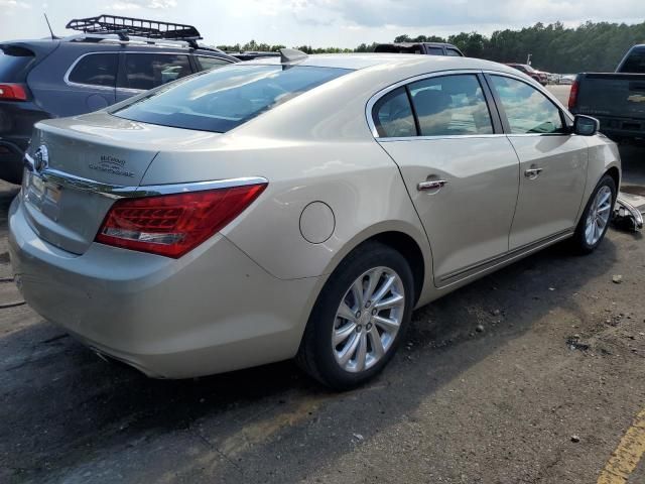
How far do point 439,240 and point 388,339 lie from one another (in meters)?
0.62

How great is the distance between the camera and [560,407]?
9.54 feet

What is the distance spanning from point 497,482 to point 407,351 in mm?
1111

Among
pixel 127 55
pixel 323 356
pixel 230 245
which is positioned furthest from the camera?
pixel 127 55

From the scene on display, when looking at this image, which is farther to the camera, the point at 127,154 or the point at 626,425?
the point at 626,425

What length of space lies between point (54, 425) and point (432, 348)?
2.05 metres

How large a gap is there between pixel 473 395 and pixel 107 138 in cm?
214

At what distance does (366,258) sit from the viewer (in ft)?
9.15

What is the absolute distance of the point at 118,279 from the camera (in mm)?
2221

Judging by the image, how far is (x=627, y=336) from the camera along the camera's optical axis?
3693 millimetres

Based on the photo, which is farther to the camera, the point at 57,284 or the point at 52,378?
the point at 52,378

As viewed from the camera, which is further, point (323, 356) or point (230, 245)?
point (323, 356)

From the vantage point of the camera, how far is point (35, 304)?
265 centimetres

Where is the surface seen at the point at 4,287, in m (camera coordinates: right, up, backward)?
(-2.24, -0.32, -4.12)

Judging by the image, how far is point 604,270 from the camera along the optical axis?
4.83 meters

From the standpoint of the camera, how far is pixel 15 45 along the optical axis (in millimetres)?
5855

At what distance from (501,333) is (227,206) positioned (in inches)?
86.2

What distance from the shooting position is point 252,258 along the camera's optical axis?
236 centimetres

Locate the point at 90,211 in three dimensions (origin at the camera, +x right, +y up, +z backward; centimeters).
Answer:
(-94, 12, -236)

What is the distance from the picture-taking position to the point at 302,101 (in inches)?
111

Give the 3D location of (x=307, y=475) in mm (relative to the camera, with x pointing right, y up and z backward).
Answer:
(-59, -948, -2379)

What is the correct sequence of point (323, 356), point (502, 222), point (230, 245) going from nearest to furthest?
1. point (230, 245)
2. point (323, 356)
3. point (502, 222)

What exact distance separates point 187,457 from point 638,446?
6.58 feet
